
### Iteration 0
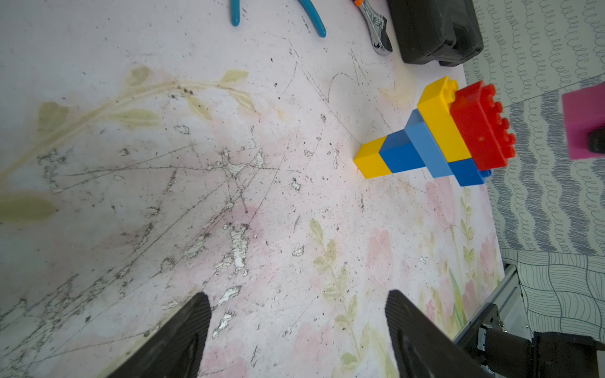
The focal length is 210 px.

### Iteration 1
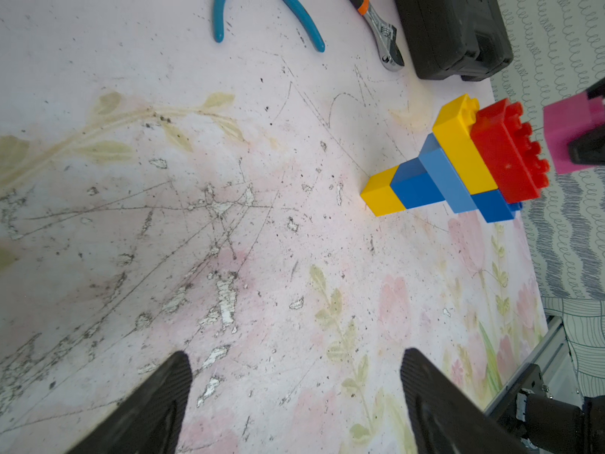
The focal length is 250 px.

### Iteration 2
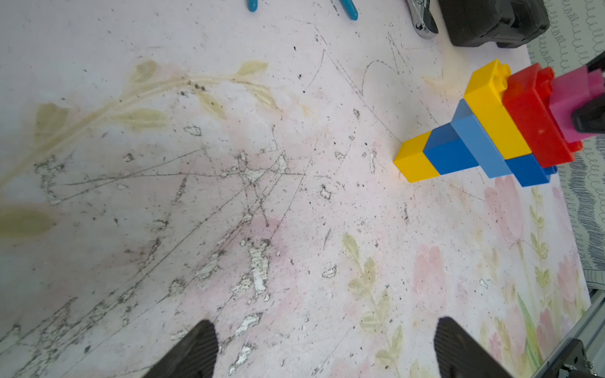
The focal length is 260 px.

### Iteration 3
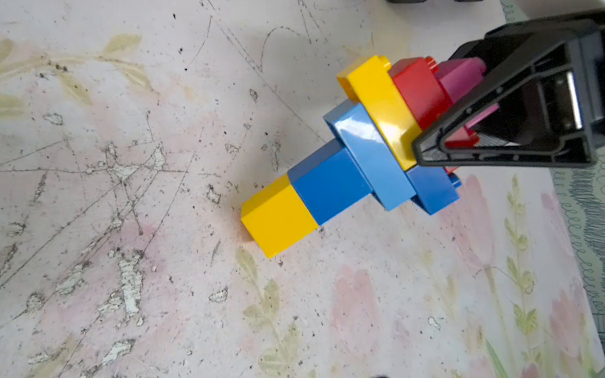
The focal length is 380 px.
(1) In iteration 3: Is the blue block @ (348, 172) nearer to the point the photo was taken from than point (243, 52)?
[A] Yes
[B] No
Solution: [A] Yes
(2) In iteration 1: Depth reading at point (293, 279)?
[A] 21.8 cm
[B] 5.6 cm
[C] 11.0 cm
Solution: [A] 21.8 cm
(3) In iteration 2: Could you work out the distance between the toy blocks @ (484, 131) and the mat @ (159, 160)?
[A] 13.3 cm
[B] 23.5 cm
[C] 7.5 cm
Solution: [B] 23.5 cm
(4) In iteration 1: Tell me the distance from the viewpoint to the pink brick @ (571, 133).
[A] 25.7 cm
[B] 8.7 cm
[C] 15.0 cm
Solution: [C] 15.0 cm
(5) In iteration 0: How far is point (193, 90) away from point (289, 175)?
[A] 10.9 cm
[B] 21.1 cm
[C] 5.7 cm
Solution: [A] 10.9 cm
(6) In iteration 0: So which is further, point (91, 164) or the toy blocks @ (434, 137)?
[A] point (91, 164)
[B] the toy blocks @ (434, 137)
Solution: [B] the toy blocks @ (434, 137)
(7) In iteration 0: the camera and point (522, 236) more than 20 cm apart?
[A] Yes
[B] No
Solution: [A] Yes
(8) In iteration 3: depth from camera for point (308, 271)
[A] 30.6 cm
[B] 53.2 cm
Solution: [A] 30.6 cm
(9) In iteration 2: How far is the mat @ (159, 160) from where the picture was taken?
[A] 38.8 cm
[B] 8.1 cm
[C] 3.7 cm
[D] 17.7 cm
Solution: [D] 17.7 cm
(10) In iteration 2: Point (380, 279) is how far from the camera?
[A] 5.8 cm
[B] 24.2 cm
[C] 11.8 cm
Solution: [B] 24.2 cm
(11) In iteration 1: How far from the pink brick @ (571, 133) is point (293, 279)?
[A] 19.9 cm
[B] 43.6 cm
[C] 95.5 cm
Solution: [A] 19.9 cm
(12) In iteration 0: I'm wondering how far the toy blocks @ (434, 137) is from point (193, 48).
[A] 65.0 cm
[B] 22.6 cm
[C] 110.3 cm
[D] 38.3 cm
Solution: [B] 22.6 cm
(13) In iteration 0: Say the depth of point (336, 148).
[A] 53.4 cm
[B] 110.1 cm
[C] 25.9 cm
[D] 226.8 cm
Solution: [C] 25.9 cm
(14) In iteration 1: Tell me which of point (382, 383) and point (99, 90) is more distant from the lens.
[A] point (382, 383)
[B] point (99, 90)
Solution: [A] point (382, 383)
